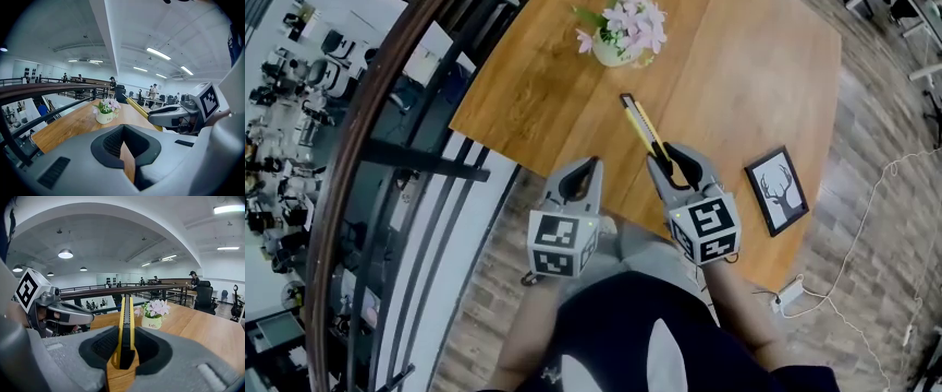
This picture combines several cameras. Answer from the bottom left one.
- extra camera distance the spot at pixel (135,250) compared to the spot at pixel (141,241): 3.4 ft
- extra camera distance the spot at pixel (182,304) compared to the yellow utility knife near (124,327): 4.9 ft
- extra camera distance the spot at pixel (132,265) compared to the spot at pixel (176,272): 5.6 ft
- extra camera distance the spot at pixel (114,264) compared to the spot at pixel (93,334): 17.1 ft
